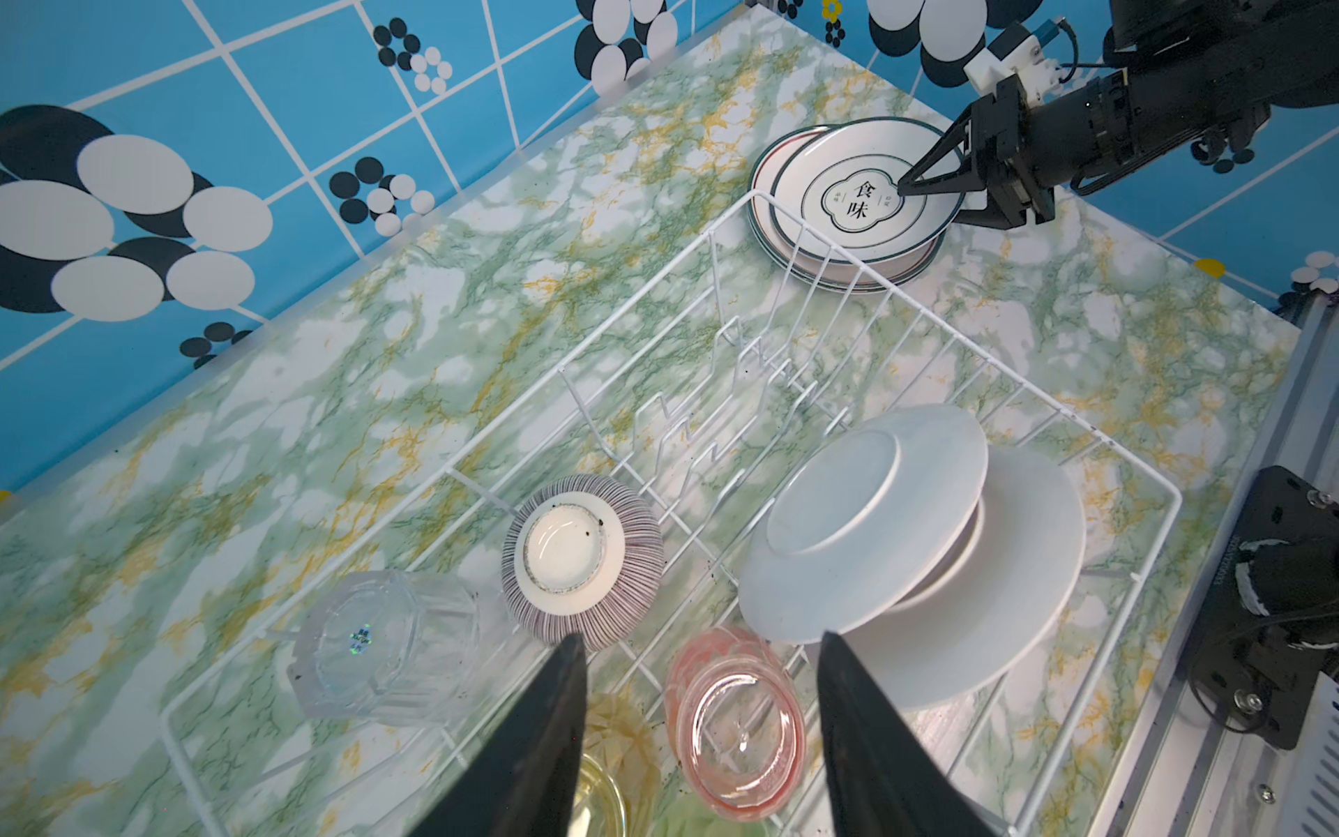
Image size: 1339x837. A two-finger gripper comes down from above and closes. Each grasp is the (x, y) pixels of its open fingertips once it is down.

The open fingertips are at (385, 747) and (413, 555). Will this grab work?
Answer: Yes

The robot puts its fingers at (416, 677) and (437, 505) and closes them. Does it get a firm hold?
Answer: No

